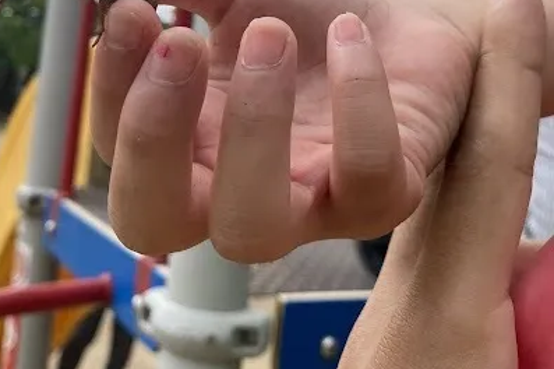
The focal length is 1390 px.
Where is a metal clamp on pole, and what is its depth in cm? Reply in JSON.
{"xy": [201, 329], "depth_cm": 142.5}
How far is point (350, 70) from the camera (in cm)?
79.7
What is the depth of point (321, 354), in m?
1.633
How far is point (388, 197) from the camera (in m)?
0.814
